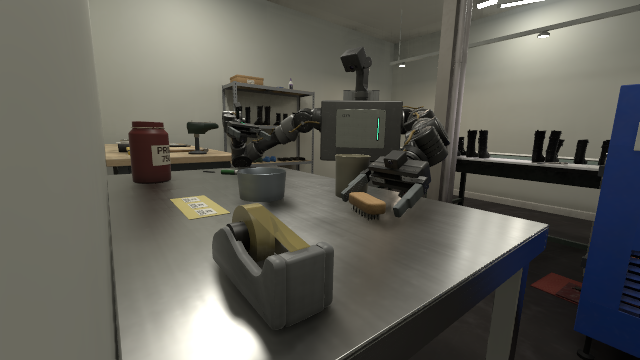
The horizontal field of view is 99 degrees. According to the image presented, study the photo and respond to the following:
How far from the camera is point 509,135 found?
4.077 meters

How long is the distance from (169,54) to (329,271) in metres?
3.775

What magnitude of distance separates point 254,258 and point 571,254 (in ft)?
10.478

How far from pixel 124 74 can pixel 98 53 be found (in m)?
0.270

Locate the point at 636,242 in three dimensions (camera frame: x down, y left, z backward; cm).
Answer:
(24.9, -126.2, -110.0)

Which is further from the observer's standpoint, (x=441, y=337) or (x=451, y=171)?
(x=451, y=171)

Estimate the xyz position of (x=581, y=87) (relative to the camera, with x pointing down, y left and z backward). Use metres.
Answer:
(-1.149, -3.249, -3.425)

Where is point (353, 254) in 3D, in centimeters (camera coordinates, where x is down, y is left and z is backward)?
(9.2, -4.1, -34.1)

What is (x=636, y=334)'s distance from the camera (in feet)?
3.678

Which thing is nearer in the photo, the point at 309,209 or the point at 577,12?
the point at 309,209

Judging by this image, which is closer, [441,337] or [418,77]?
[441,337]

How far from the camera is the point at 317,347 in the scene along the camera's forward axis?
0.629 feet

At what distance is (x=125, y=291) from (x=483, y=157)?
269.0cm

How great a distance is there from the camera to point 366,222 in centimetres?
46.6

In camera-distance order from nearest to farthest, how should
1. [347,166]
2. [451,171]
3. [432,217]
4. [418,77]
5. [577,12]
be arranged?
[432,217], [347,166], [451,171], [577,12], [418,77]

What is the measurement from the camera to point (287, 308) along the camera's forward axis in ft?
0.678

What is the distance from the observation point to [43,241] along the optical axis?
0.111 ft

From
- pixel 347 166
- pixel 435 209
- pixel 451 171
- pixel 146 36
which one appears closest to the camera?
pixel 435 209

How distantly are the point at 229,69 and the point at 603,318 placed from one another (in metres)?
4.005

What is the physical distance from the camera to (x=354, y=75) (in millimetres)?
4981

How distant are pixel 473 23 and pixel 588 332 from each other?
4.573 meters

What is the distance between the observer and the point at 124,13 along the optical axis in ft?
9.516

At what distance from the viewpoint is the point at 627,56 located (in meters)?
3.107
